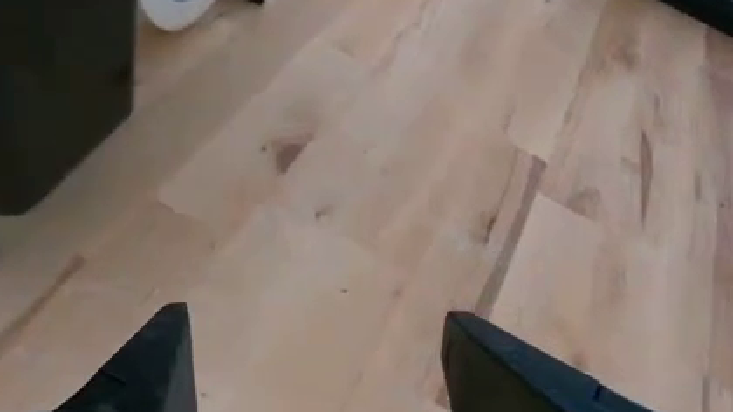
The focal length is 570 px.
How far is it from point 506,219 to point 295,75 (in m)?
0.158

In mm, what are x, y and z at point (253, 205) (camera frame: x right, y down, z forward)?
(-59, 0, 290)

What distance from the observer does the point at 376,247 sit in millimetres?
298

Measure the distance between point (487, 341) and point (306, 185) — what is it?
0.227m

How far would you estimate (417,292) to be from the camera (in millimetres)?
289

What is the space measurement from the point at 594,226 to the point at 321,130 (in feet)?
0.580

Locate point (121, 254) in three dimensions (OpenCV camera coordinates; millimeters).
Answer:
(-113, 22, 249)

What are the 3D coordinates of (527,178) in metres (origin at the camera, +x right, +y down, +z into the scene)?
(0.101, -0.016, 0.369)

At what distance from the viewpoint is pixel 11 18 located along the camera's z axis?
0.478 ft

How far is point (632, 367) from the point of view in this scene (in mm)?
302

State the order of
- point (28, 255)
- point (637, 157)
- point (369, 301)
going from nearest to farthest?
1. point (28, 255)
2. point (369, 301)
3. point (637, 157)

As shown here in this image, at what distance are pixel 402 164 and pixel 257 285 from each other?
124 millimetres

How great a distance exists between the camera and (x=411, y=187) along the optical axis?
33.3 cm

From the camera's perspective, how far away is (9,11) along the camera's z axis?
0.472 feet

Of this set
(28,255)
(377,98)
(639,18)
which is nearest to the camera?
(28,255)

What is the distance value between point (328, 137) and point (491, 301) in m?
0.131

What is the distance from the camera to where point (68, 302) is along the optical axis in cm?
22.7

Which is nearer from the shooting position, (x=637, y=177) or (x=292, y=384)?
(x=292, y=384)

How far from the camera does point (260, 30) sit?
38.2 cm

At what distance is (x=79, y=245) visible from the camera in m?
0.246

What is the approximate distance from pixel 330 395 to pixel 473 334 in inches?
6.34

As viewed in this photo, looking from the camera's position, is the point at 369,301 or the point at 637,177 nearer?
the point at 369,301

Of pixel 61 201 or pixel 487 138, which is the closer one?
pixel 61 201
